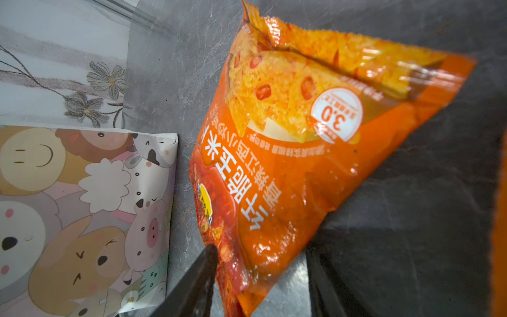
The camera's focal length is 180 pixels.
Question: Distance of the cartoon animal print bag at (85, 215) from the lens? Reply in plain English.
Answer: The camera is 5.7 inches from the cartoon animal print bag at (85, 215).

